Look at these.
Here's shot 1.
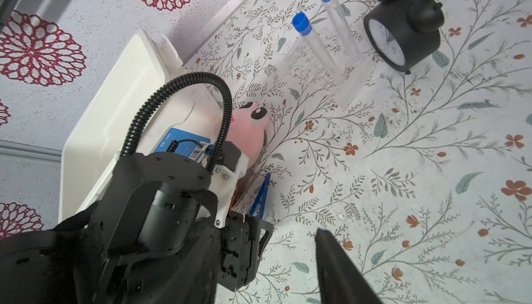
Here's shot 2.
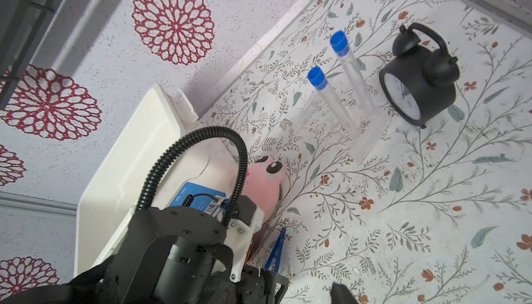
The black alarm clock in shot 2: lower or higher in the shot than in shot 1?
lower
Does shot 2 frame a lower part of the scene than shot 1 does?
no
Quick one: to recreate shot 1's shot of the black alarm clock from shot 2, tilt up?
no
